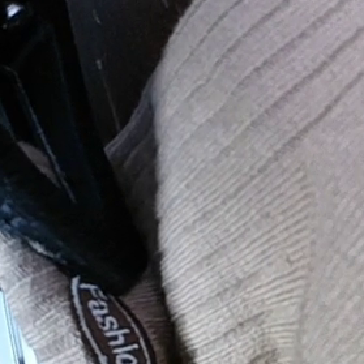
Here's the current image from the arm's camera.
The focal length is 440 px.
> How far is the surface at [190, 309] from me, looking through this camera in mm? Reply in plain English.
Maybe 77 millimetres.
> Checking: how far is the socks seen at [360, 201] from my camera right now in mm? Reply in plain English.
63 millimetres or so.
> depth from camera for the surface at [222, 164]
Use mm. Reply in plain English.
It's 77 millimetres away.
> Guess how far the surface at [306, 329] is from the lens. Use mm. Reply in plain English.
Close to 65 millimetres.
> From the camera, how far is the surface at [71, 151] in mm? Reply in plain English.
I'd say 93 millimetres.
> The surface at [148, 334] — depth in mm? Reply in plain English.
The surface at [148, 334] sits about 78 millimetres away.
